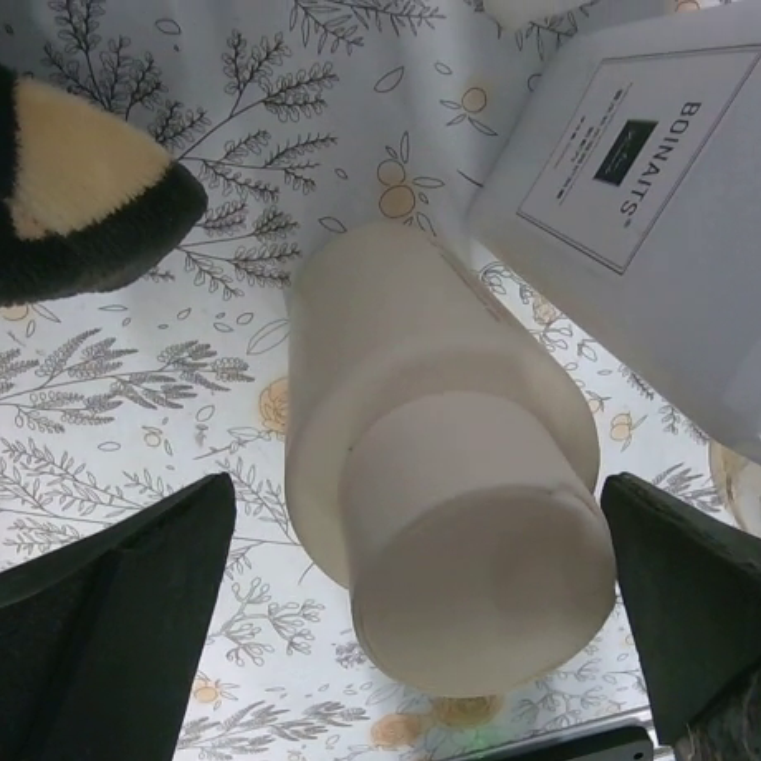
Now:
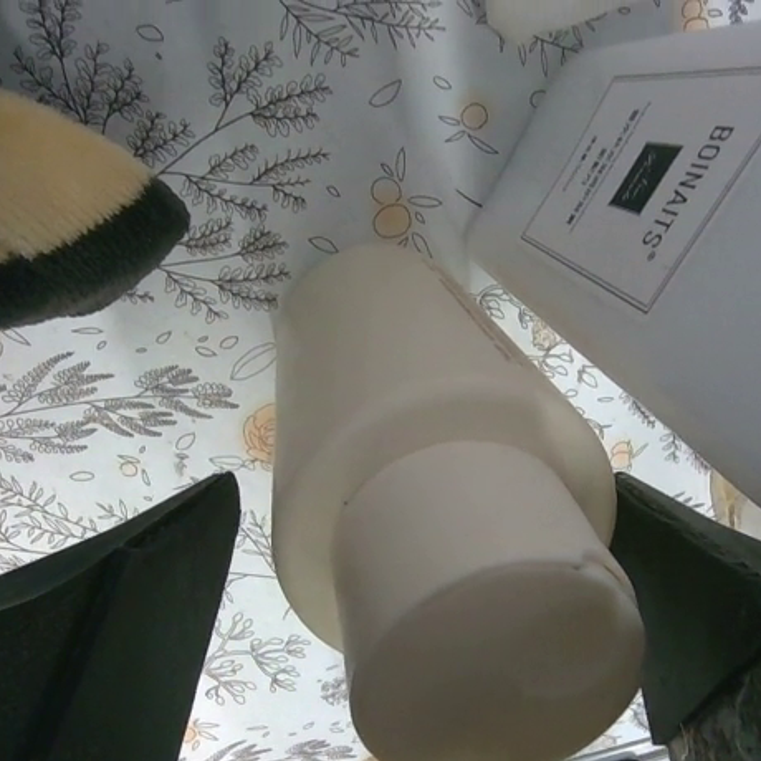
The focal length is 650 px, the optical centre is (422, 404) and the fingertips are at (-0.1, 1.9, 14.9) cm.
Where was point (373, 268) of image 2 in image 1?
[377, 242]
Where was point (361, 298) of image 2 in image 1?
[366, 271]
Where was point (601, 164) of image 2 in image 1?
[588, 142]
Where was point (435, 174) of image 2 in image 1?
[438, 156]
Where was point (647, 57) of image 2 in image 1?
[632, 39]
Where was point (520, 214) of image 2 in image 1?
[516, 191]
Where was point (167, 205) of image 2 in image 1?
[187, 187]
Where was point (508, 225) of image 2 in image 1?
[505, 202]
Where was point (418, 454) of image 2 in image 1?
[414, 403]
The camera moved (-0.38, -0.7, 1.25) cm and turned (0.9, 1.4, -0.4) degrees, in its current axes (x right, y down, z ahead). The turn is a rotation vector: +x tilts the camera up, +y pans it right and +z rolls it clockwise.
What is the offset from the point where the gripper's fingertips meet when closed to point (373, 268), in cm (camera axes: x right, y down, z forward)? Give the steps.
In image 1: (377, 242)
Lens distortion: small, but there's too little parallax to triangulate reliably
Estimated depth ≈ 19.0 cm
Right of the camera = (x − centre x) × depth / focal length = (373 − 422) × 19.0 / 650 = -1.4 cm
Down from the camera = (y − centre y) × depth / focal length = (268 − 404) × 19.0 / 650 = -4.0 cm
From the fingertips = (right, down, depth) − fingertips = (-1.4, -4.0, 19.0) − (-0.1, 1.9, 14.9) = (-1.3, -5.9, 4.1) cm
Between the fingers? no
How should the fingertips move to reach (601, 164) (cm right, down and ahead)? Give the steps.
In image 1: (588, 142)
Lens distortion: small
Without the rotation = (588, 142) rotated by (-0.9, -1.4, 0.4) degrees = (572, 156)
Shift in x = 572 − 601 = -29 px
Pixels from centre = 572 − 422 = 150 px
Depth = (focal length × move right − pixels from centre × move ahead) / shift = (650 × (-0.38) − 150 × 1.25) / (-29) = (-247 − 187.5) / (-29) = -434.5 / (-29) = 15.0 cm
Right of the camera = (x − centre x) × depth / focal length = (601 − 422) × 15.0 / 650 = 4.1 cm
Down from the camera = (y − centre y) × depth / focal length = (164 − 404) × 15.0 / 650 = -5.5 cm
From the fingertips = (right, down, depth) − fingertips = (4.1, -5.5, 15.0) − (-0.1, 1.9, 14.9) = (4.2, -7.4, 0.1) cm
Between the fingers? no
